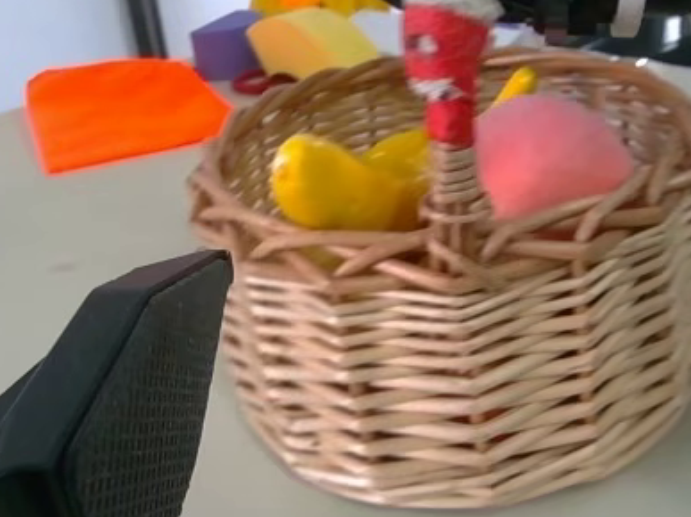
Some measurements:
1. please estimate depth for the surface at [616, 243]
Roughly 18.9 cm.
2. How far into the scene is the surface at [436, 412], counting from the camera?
Roughly 20.4 cm.
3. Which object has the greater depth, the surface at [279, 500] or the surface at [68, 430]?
The surface at [279, 500] is more distant.
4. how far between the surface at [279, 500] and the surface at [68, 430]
Around 19.4 cm, point to point.
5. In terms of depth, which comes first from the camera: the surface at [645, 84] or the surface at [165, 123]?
Closer: the surface at [645, 84]
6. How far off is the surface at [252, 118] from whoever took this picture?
30.1 cm.
